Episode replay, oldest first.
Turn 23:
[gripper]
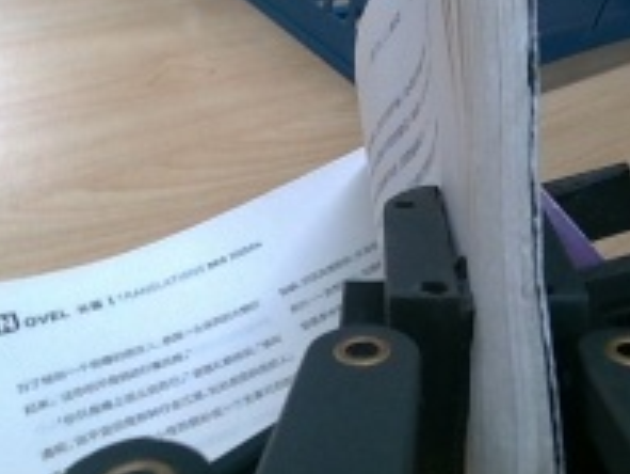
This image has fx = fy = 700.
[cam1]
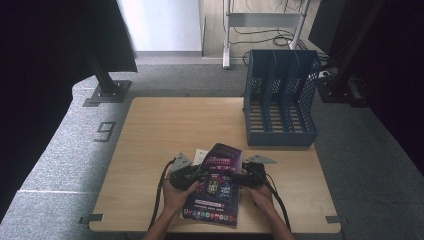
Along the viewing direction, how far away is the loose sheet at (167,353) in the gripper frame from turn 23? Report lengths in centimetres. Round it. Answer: roughly 21 cm
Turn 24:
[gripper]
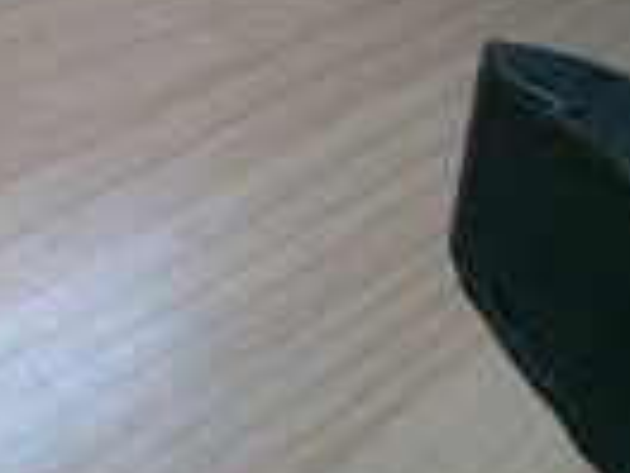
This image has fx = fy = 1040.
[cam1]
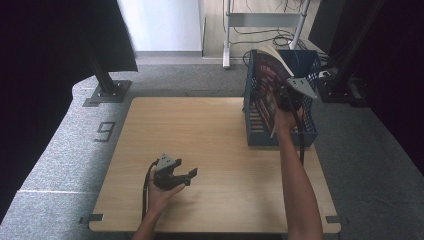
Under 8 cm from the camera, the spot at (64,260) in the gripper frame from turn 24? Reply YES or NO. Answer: NO
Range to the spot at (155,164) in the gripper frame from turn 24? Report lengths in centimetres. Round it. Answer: roughly 21 cm
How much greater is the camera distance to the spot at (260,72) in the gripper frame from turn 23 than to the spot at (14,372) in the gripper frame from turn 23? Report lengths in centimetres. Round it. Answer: roughly 14 cm
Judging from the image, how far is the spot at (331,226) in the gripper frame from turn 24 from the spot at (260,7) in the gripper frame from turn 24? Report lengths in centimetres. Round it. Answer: roughly 6 cm
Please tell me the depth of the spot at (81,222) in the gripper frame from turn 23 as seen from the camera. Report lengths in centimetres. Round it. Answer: roughly 25 cm
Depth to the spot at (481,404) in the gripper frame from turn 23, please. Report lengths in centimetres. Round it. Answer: roughly 8 cm
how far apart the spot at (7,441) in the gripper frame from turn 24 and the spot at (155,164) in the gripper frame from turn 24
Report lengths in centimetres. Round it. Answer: roughly 7 cm
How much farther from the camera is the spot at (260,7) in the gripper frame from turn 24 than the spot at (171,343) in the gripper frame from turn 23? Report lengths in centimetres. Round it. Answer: 4 cm
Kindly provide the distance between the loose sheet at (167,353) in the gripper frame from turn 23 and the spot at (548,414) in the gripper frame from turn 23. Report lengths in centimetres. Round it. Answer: roughly 16 cm
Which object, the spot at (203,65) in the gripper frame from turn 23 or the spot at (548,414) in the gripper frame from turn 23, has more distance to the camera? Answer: the spot at (203,65) in the gripper frame from turn 23
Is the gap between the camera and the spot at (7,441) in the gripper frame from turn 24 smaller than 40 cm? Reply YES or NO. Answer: YES
